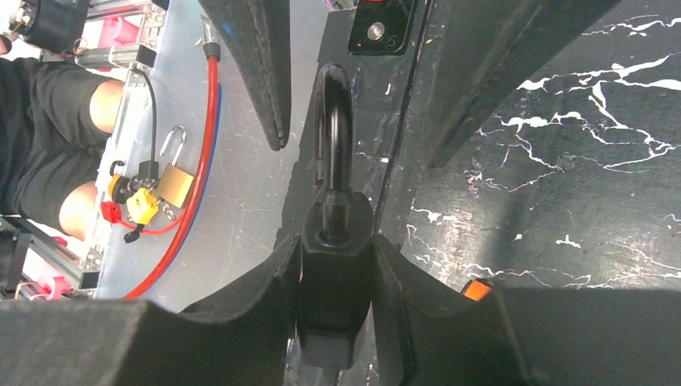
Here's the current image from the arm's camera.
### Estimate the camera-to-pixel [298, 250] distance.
Approx. 130 mm

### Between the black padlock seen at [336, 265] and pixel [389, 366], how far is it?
Approx. 32 mm

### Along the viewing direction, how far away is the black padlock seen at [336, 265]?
Approx. 109 mm

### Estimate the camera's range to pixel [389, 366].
Approx. 98 mm

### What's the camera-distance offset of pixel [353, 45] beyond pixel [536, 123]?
Approx. 108 mm

